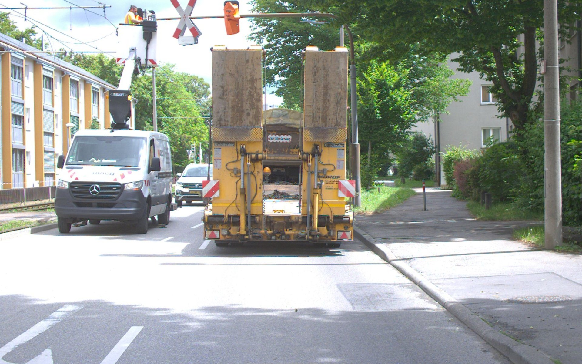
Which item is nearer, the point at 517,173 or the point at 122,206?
the point at 122,206

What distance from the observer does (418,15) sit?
24.4 meters

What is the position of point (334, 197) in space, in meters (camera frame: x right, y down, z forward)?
(0.74, 0.32, 17.00)

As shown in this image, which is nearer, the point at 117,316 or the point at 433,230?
the point at 117,316

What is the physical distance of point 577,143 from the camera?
19.0 metres

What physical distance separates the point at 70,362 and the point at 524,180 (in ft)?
73.7

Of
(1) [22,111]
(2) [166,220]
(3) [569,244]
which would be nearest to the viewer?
(3) [569,244]

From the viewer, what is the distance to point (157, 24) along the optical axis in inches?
1185

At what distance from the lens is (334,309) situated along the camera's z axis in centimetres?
1108

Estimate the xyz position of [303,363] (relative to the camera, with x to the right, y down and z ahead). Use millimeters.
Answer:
(114, 1447, 8176)

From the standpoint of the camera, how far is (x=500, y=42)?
80.3ft

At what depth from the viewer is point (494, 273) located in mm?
13972

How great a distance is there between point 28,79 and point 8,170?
6104mm

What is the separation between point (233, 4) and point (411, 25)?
28.3ft

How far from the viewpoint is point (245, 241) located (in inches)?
675

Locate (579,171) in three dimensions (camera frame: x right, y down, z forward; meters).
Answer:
(5.15, -0.11, 18.43)

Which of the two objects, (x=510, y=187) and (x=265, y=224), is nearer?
(x=265, y=224)

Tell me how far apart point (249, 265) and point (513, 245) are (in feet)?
15.4

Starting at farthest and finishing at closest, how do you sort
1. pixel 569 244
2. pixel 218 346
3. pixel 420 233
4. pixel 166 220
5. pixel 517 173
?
pixel 517 173 → pixel 166 220 → pixel 420 233 → pixel 569 244 → pixel 218 346

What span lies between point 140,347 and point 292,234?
27.6ft

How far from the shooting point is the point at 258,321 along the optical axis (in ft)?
33.4

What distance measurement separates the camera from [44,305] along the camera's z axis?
11.5m

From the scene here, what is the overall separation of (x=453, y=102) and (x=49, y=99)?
85.5ft
